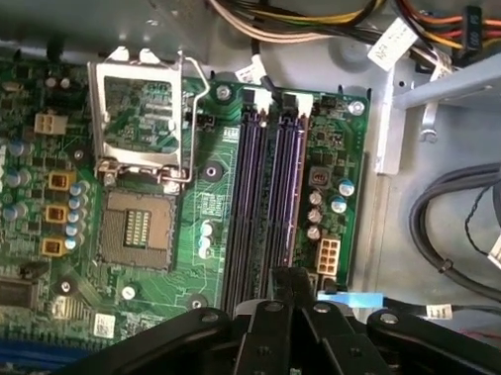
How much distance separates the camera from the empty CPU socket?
8.6 inches
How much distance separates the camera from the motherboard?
8.7 inches
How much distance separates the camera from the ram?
7.8 inches
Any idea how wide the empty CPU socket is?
1.6 inches
